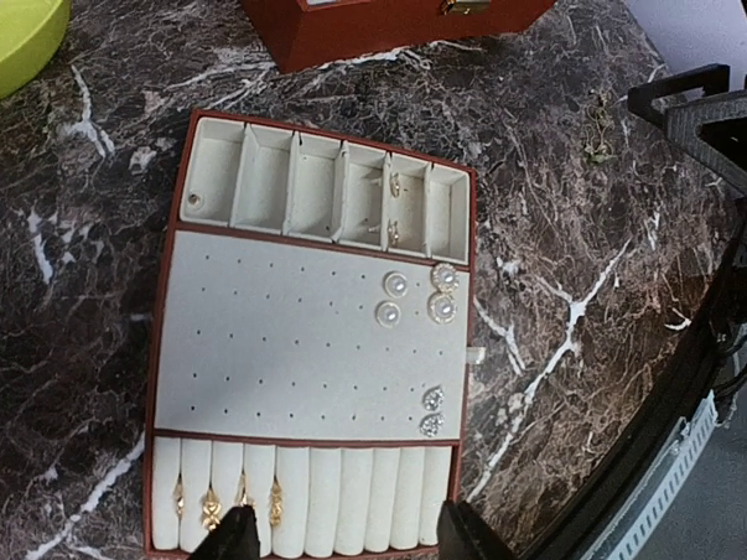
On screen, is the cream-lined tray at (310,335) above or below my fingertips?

above

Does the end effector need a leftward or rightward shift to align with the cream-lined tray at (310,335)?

left

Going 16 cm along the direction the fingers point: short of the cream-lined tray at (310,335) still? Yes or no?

no

